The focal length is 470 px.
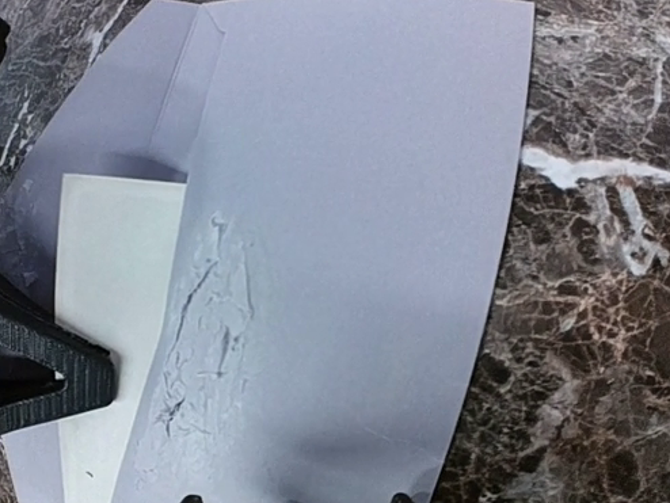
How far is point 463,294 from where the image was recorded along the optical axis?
0.101 meters

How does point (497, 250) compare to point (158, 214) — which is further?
point (158, 214)

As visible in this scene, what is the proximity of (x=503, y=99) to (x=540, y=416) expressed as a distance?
7.4 centimetres

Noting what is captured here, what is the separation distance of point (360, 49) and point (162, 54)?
7.7 cm

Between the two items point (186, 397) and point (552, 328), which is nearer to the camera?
point (552, 328)

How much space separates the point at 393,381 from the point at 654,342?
0.060 m

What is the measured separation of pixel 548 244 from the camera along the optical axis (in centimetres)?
9.7

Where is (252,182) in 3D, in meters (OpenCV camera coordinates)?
(-0.022, -0.019, 0.125)

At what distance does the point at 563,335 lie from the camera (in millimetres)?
92

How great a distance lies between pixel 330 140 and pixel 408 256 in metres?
0.038

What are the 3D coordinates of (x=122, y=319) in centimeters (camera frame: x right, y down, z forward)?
(-6.1, 1.9, 12.4)

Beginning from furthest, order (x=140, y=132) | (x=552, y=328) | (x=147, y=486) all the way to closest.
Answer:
(x=140, y=132)
(x=147, y=486)
(x=552, y=328)

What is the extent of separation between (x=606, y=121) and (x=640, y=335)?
5.0 centimetres

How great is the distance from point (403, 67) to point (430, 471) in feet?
0.330

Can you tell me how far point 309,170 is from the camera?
11.9cm

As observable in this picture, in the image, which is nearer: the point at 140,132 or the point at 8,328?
the point at 8,328

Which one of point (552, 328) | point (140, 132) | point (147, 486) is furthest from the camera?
point (140, 132)

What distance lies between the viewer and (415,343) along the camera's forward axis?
4.03 inches

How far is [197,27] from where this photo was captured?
0.149 m

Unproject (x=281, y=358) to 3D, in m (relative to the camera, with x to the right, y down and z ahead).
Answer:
(-0.013, 0.026, 0.111)

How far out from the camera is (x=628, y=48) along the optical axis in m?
0.096

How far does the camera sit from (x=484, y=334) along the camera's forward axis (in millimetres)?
98

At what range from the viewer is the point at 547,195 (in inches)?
3.88
